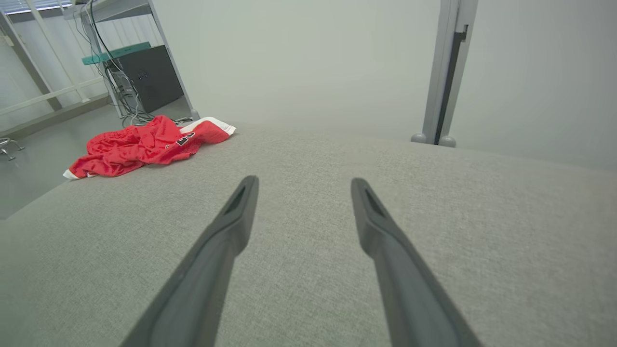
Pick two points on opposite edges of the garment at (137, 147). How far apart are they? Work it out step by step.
True span: about 29.1 cm
Endpoints: (70, 167), (217, 124)
Apparent span = sqrt((217 - 70)^2 + (167 - 124)^2) = 153 px
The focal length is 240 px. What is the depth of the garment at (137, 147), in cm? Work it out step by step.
Depth = focal length * true span / apparent span = 240 * 29.1 / 153 = 45.6 cm
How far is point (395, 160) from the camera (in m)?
0.338
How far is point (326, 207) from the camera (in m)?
0.265
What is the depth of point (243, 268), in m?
0.217
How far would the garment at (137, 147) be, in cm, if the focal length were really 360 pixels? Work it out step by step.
Depth = focal length * true span / apparent span = 360 * 29.1 / 153 = 68.5 cm
